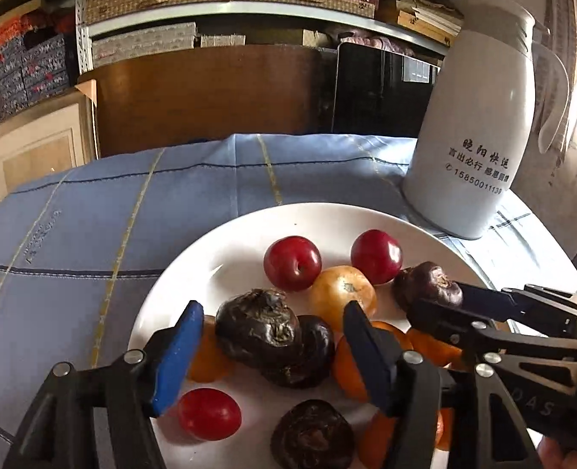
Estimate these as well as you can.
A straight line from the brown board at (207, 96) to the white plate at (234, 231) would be 0.791 metres long.
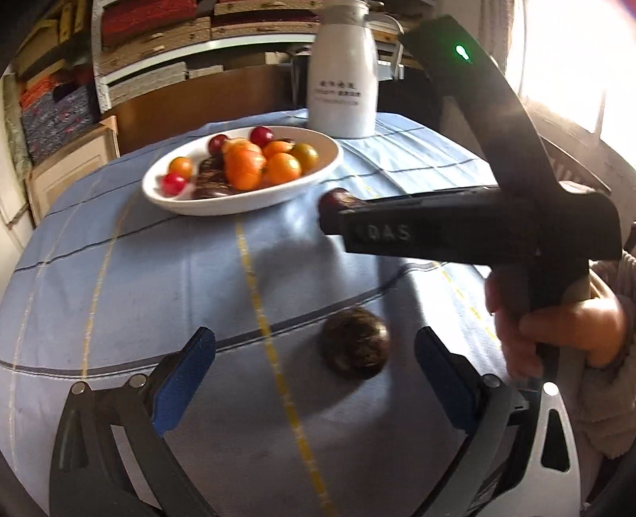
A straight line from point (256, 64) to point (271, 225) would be 1.153 metres long.
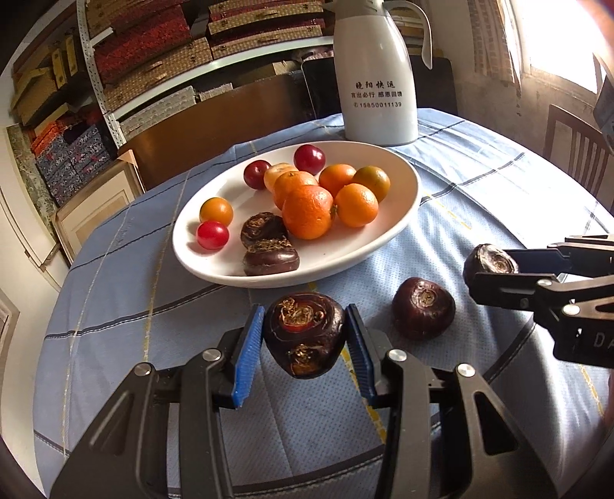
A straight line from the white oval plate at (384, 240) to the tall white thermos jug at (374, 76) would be 0.293 metres long.
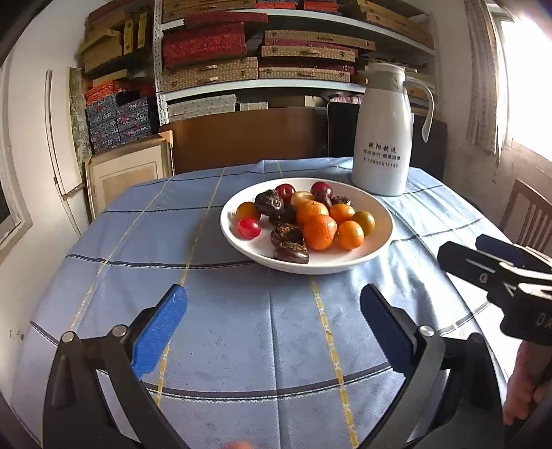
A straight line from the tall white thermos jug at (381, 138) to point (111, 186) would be 1.336 metres long.
